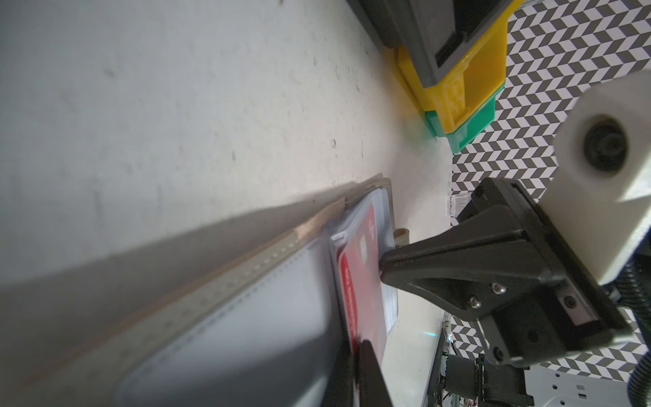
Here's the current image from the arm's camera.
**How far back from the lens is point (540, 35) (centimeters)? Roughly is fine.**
approximately 58 cm

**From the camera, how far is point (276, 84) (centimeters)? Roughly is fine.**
approximately 7 cm

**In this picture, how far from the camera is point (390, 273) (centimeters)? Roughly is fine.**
approximately 13 cm

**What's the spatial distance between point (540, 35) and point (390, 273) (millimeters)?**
approximately 802 mm

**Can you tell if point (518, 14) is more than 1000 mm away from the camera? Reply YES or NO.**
NO

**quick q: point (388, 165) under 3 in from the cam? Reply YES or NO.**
NO

